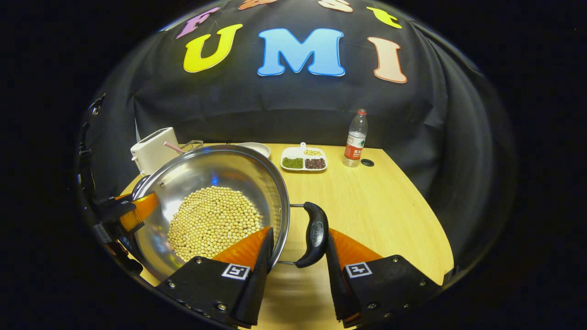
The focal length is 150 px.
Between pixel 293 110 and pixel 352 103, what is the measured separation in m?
0.254

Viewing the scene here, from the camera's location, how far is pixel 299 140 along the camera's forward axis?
0.652 meters

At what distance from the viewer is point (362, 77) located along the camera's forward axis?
1.477 ft

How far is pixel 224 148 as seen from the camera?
243 mm

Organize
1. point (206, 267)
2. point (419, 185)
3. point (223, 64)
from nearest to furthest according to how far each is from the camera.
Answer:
point (206, 267) → point (223, 64) → point (419, 185)

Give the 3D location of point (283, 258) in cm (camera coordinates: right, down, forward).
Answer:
(-2.1, 19.2, 23.0)

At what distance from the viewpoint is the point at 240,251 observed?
9.3 centimetres

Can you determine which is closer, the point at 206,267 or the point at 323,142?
the point at 206,267

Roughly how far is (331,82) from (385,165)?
1.432ft

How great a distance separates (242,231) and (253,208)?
0.147 feet

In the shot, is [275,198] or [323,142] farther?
[323,142]

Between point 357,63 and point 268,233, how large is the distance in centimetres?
68.6

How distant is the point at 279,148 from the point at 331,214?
1.320 ft

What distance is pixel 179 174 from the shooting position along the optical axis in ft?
0.748

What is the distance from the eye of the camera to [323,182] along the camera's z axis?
434 millimetres

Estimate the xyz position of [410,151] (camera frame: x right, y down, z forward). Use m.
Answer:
(0.613, -0.106, 0.605)

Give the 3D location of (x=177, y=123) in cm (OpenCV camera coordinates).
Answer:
(-68.1, -29.6, 61.5)

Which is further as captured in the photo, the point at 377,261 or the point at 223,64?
the point at 223,64

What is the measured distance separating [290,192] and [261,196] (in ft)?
0.614

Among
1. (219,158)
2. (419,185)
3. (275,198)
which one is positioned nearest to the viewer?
(275,198)

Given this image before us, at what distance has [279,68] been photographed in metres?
0.467

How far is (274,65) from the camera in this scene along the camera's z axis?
456mm

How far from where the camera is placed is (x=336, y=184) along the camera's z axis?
424mm
